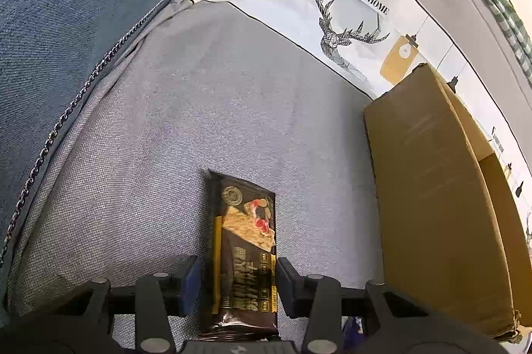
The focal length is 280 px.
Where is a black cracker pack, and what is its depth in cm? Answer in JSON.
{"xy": [244, 246], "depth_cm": 15.4}
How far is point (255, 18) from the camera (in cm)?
36.0
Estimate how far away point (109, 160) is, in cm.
16.4
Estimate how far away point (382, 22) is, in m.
0.436
